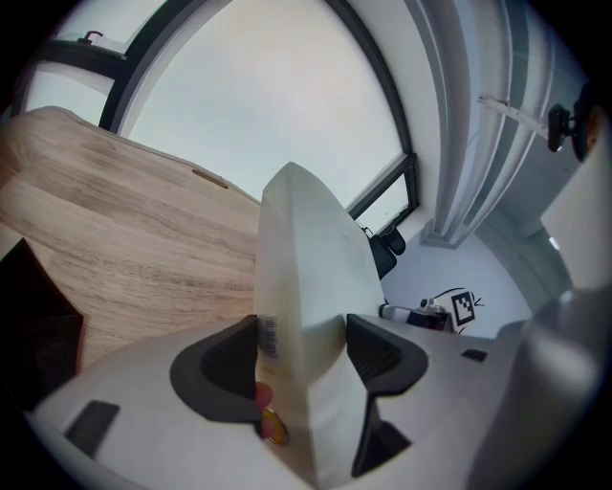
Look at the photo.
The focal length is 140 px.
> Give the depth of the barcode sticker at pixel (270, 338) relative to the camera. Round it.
about 8 cm
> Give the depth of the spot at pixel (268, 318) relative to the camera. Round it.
about 8 cm
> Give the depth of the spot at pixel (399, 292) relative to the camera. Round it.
about 236 cm
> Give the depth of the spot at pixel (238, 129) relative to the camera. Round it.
about 57 cm
